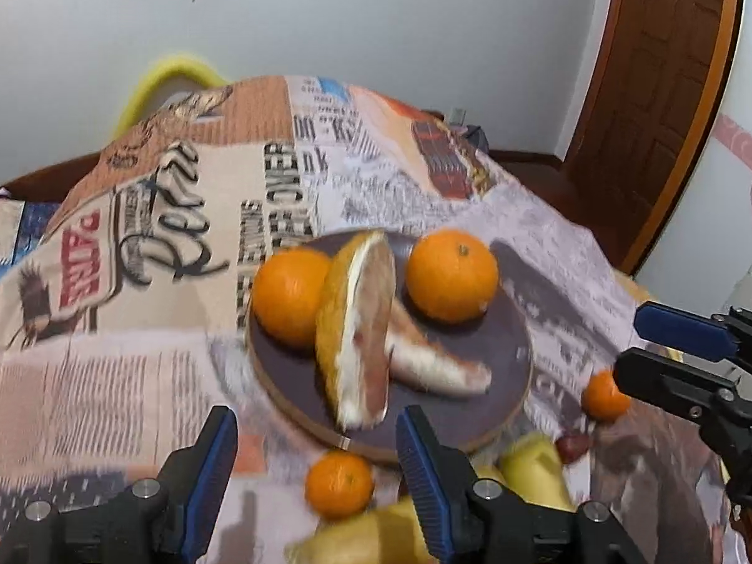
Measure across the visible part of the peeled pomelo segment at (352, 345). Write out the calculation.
Actual size: about 10.8 cm
Endpoints: (347, 430), (360, 234)
Apparent size = sqrt((360 - 347)^2 + (430 - 234)^2) = 196 px
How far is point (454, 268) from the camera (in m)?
0.237
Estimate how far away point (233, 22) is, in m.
1.020
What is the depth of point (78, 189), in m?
0.496
